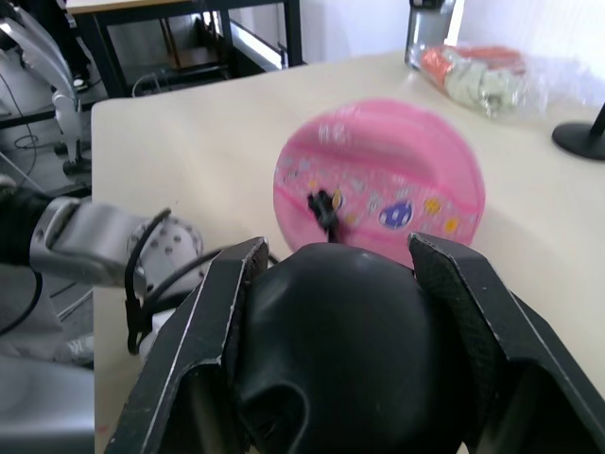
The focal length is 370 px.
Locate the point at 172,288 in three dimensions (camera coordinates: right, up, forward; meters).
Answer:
(-0.090, -0.045, 0.253)

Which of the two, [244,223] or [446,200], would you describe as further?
[244,223]

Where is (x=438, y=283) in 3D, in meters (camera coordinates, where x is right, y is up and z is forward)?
(0.028, -0.013, 0.077)

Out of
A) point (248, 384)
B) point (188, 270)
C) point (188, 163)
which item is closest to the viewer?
point (248, 384)

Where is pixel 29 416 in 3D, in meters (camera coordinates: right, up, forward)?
(-0.277, -0.196, 0.367)

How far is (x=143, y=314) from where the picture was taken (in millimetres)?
254

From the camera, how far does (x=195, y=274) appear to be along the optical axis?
261 millimetres

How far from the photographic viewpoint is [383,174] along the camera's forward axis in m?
0.30

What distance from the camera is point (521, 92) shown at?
551 millimetres

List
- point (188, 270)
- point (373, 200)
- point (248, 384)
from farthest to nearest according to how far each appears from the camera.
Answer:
point (373, 200) → point (188, 270) → point (248, 384)

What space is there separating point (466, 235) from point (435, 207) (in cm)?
3.7

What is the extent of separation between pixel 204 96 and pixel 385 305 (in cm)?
73.6

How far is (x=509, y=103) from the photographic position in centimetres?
56.2

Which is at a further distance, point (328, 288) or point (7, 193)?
point (7, 193)

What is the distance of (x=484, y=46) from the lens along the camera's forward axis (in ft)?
2.23

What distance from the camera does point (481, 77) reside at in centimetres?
59.1

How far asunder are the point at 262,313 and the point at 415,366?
0.03m

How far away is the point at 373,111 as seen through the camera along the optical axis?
29.8 cm

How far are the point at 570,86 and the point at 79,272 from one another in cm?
69.1

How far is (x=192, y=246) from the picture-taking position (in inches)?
11.42

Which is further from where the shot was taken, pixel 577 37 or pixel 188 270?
pixel 577 37

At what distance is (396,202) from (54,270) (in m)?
0.27

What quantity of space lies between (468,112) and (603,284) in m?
0.36
